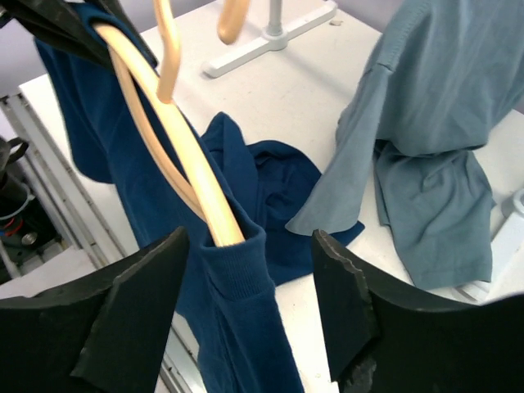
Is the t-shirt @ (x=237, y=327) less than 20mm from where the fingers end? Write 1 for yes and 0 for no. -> 0
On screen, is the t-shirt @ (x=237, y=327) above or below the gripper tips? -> below
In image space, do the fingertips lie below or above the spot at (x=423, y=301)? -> above
